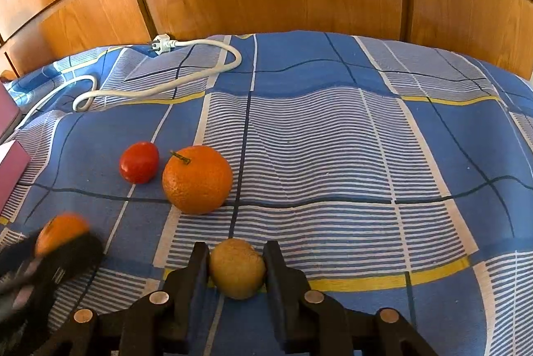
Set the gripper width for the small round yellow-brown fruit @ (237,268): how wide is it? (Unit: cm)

My estimate is 2.6 cm.

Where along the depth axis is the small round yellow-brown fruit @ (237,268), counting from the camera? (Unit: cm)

The small round yellow-brown fruit @ (237,268) sits about 10.1 cm away.

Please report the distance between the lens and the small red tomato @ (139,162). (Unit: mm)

That's 158 mm.

